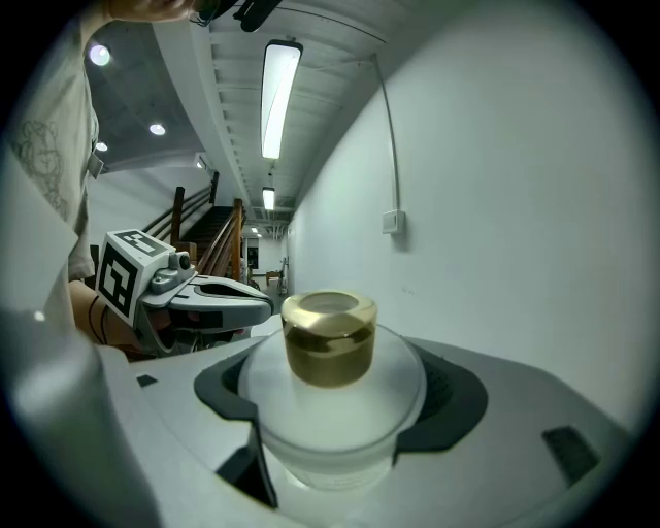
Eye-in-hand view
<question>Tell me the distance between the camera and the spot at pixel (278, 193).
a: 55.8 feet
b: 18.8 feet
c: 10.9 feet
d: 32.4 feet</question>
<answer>c</answer>
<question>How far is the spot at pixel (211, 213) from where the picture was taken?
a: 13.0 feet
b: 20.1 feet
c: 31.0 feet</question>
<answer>a</answer>
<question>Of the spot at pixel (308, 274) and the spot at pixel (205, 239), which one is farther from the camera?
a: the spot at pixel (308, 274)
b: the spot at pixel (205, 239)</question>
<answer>b</answer>
